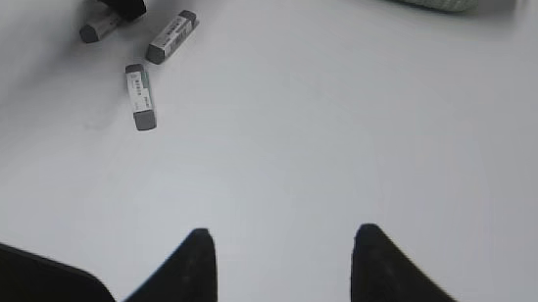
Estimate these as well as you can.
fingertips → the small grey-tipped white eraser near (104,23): 376 millimetres
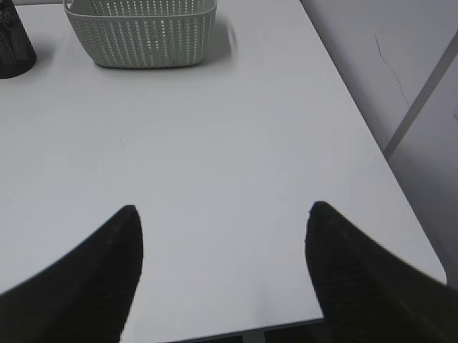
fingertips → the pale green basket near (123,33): 403 millimetres
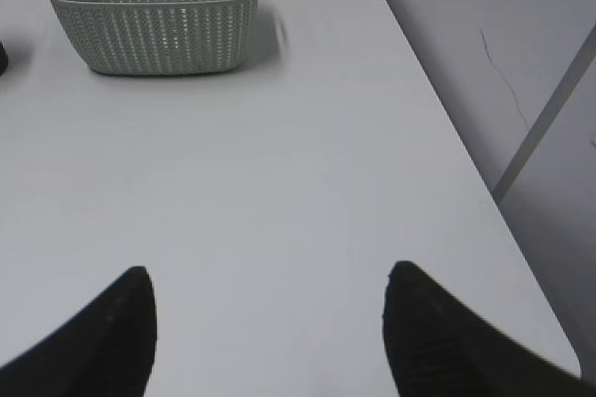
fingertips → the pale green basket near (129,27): 403 millimetres
